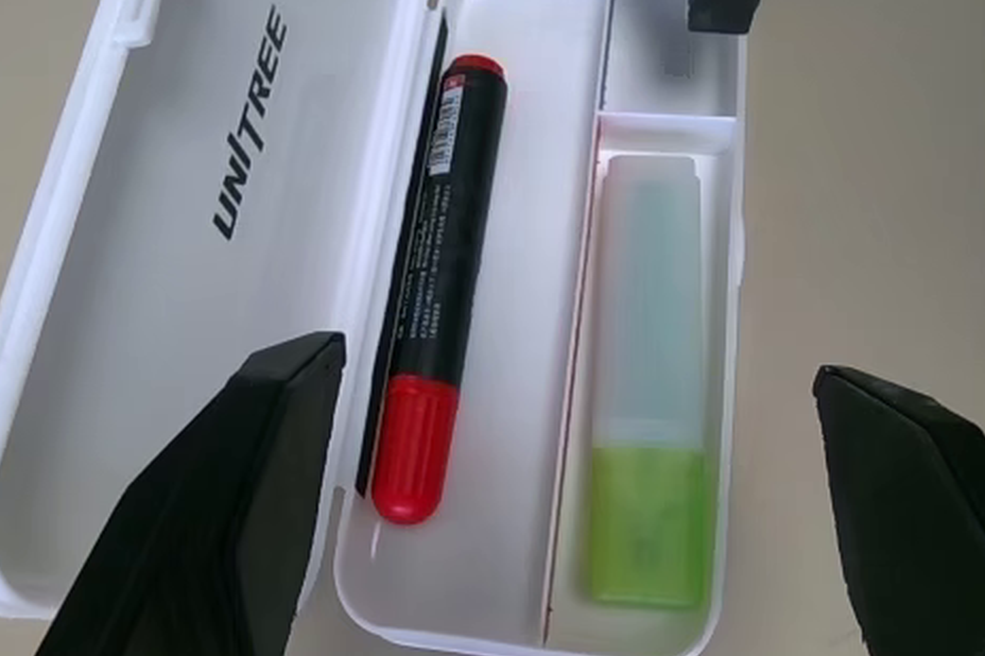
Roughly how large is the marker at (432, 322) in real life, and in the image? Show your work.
Physical span ~ 12.6 cm
Edge pixels: (401, 524), (475, 56)
Span in pixels = sqrt((475 - 401)**2 + (524 - 56)**2) = 474 px
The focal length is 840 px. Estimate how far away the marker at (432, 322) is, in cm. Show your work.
Distance = focal length * physical span / span in pixels = 840 * 12.6 / 474 = 22.3 cm
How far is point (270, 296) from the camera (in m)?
0.185
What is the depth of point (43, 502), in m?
0.127
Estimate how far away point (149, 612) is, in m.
0.075
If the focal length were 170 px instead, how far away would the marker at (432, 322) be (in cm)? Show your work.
Distance = focal length * physical span / span in pixels = 170 * 12.6 / 474 = 4.5 cm
